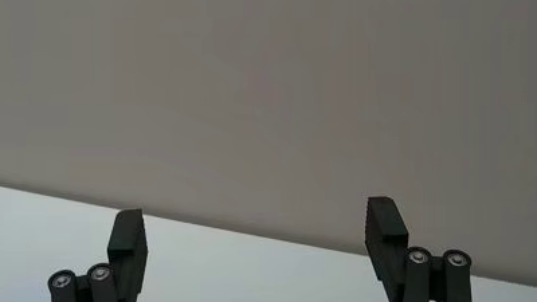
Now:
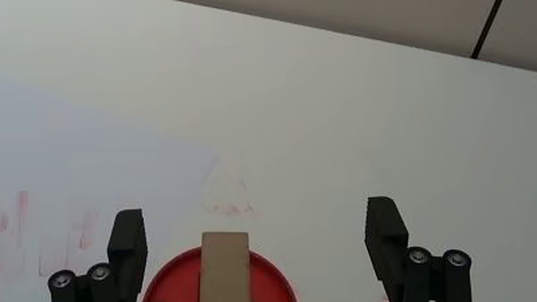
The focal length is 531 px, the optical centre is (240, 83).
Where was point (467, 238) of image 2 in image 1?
out of view
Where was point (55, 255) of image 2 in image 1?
out of view
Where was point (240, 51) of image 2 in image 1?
[379, 300]
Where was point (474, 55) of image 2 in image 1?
out of view
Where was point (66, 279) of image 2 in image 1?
on the gripper
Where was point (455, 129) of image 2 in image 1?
out of view
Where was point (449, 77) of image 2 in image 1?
out of view
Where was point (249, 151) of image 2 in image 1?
out of view
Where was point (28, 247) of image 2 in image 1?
out of view
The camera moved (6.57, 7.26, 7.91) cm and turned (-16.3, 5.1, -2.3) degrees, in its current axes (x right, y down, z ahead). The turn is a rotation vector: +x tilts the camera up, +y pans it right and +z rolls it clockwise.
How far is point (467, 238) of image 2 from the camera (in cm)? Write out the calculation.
Same point in image 1: out of view, so can't triangulate
Estimated depth ≈ 27.1 cm
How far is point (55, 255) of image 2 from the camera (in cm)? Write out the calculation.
Same point in image 1: out of view, so can't triangulate
Estimated depth ≈ 23.6 cm
